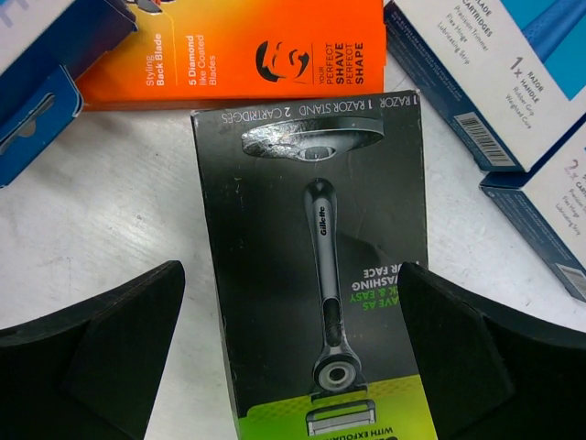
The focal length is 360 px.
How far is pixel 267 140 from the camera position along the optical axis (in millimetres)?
145

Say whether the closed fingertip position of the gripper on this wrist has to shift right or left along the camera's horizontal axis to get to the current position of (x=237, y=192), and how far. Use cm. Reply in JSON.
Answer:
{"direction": "left", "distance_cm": 1.9}

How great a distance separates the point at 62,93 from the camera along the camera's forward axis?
130 mm

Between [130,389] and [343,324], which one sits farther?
[343,324]

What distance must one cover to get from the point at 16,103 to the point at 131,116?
61 millimetres

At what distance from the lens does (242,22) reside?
165 millimetres

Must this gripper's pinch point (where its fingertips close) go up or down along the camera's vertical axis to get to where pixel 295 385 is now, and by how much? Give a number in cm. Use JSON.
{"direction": "down", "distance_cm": 5.8}

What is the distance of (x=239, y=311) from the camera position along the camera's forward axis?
0.155 metres

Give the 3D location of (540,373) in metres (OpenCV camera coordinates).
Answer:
(0.043, 0.027, 0.062)

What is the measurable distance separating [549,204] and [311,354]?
152 millimetres

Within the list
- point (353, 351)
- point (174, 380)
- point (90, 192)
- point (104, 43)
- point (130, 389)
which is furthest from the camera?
point (174, 380)

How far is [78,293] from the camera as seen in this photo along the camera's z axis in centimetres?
19.7

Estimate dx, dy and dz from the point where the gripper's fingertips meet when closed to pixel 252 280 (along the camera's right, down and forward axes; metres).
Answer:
(-0.014, 0.008, 0.004)

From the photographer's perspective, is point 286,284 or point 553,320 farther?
point 553,320

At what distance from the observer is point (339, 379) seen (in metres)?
0.168

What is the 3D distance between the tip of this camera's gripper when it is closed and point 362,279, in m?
0.037

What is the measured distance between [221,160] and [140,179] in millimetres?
73

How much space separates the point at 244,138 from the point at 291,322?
81 mm

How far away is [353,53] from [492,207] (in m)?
0.132

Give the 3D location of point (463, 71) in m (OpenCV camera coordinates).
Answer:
(0.085, -0.072, 0.175)

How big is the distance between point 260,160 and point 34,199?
130 mm

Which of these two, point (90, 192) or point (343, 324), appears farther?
point (90, 192)

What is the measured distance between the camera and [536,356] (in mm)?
63

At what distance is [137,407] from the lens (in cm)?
10.6

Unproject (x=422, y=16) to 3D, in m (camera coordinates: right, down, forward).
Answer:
(0.062, -0.095, 0.168)

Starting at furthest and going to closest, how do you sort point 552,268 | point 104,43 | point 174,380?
point 552,268
point 174,380
point 104,43

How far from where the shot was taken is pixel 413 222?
0.161 metres
